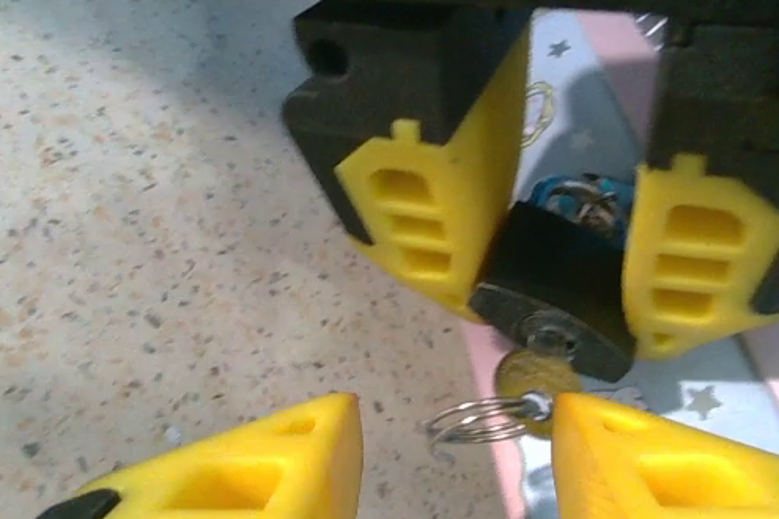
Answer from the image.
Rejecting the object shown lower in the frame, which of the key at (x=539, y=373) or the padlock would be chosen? the padlock
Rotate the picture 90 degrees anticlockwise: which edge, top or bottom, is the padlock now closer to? top
